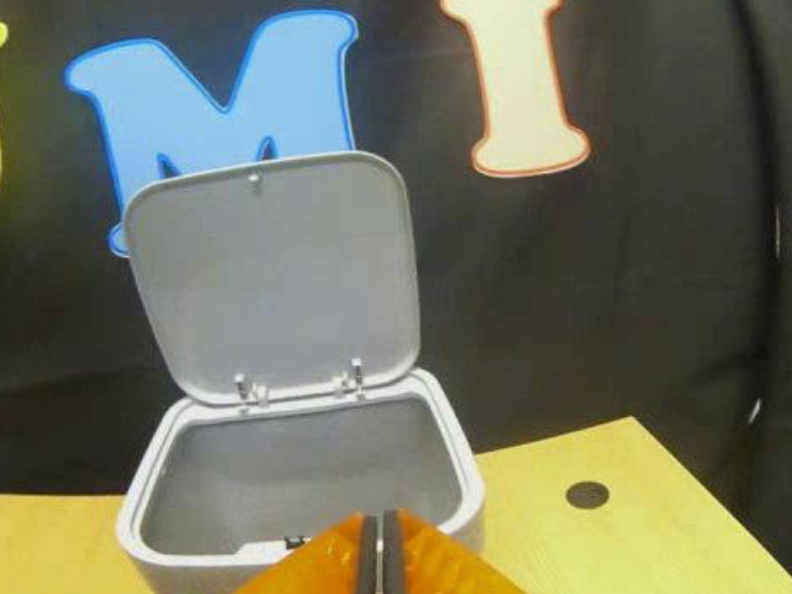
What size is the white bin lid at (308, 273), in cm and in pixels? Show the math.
True size ≈ 19.8 cm
Edges: (142, 298), (413, 259)
Size in the image = √((413 - 142)² + (298 - 259)²) = 274 px
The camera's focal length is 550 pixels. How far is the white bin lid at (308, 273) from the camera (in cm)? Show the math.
Distance from the camera = focal length · true size / size in the image = 550 · 19.8 / 274 = 39.7 cm
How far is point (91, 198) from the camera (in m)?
0.59
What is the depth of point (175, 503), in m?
0.33
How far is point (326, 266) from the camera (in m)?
0.38
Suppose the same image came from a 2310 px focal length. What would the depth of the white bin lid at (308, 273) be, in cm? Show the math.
Distance from the camera = focal length · true size / size in the image = 2310 · 19.8 / 274 = 166.9 cm
